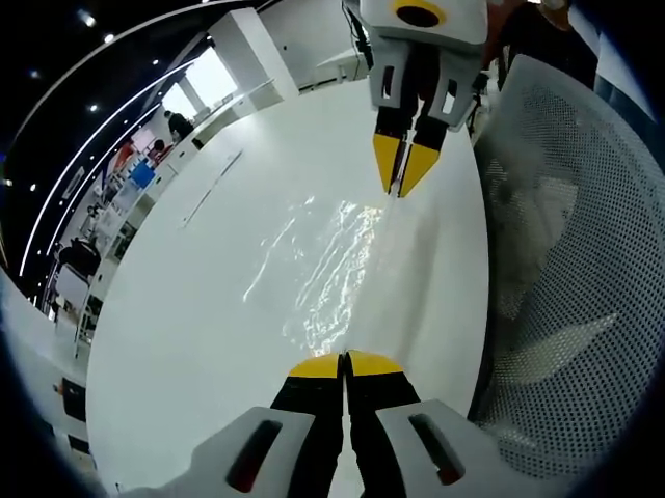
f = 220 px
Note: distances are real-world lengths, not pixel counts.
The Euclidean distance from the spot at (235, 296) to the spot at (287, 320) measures 9.3 centimeters.
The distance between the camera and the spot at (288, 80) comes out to 324.4 centimeters.
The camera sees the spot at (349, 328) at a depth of 19.2 centimeters.
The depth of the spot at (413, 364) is 15.6 centimeters.
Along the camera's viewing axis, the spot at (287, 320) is 21.9 centimeters out.
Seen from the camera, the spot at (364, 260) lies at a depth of 22.8 centimeters.
